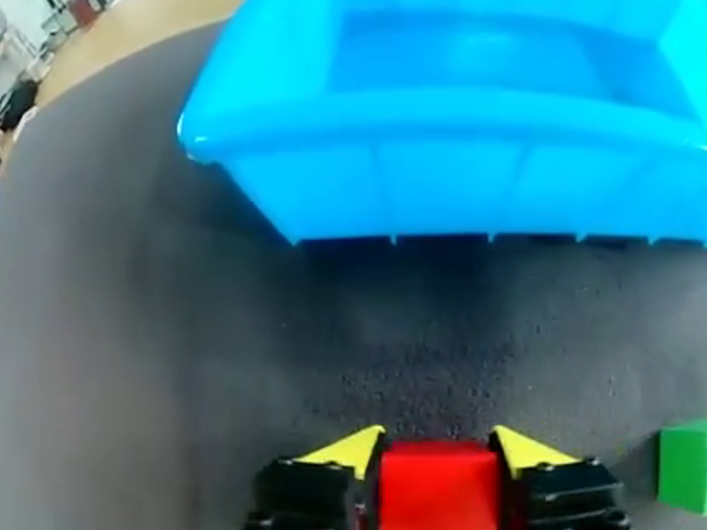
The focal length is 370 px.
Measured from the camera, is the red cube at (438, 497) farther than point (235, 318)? No
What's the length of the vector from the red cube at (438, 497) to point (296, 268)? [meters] Just about 0.091 meters.
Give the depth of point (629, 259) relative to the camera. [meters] It's 0.110 meters away.
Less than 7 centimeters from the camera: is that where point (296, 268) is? No
